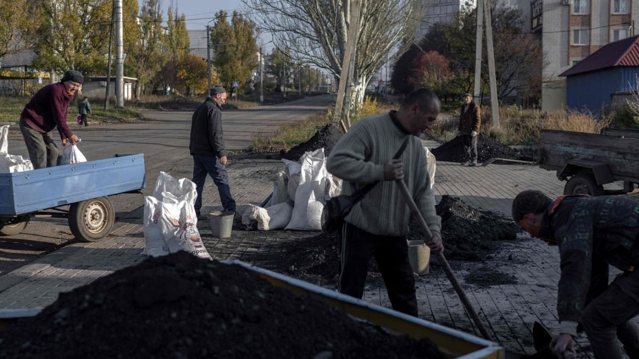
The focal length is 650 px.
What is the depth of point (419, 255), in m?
6.609
